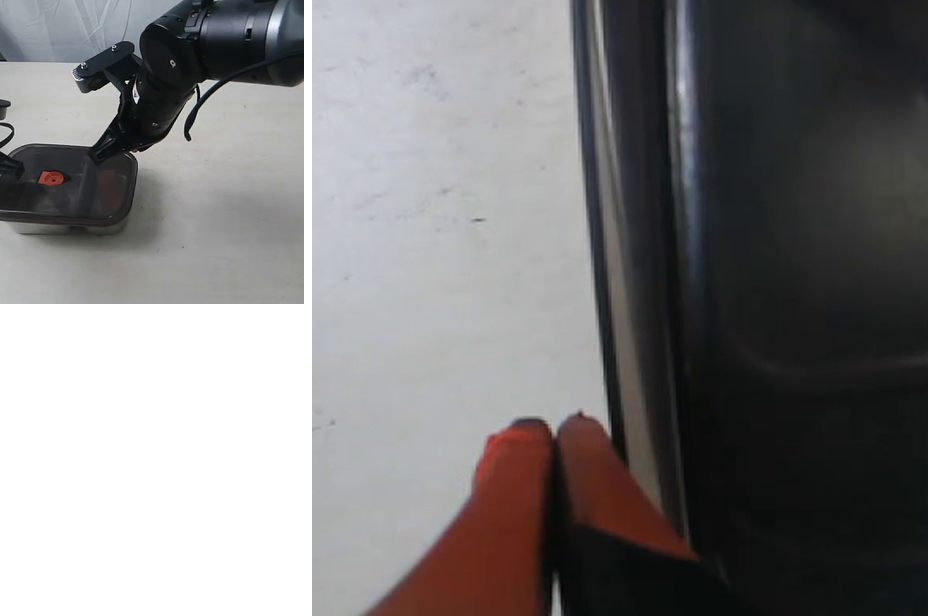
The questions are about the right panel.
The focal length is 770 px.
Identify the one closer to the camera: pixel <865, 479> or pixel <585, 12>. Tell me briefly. Looks like pixel <585, 12>.
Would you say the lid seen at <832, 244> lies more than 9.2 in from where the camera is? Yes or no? No.
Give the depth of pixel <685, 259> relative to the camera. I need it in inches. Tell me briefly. Depth: 7.3 in.
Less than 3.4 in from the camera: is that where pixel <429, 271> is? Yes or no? No.
